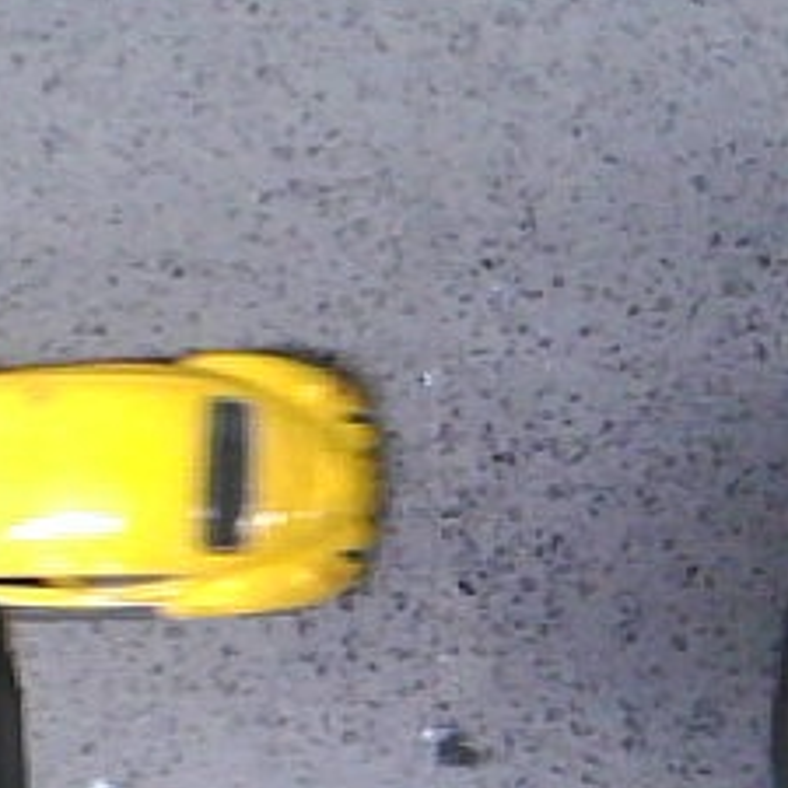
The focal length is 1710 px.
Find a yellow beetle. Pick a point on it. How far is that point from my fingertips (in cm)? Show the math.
Where the fingertips would meet: at (424, 715), depth ≈ 11.7 cm
Yellow beetle: at (204, 481), depth ≈ 28.7 cm
Forward = object depth − fingertip depth = 28.7 − 11.7 = 17.0 cm
Right of the fingertips ≈ -3.6 cm
Down from the fingertips ≈ 0.7 cm
Straight-line distance = √(forward² + right² + down²) = √(17.0² + (-3.6)² + 0.7²) = 17.4 cm
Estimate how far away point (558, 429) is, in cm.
31.1
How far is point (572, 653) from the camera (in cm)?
30.1
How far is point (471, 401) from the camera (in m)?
0.31
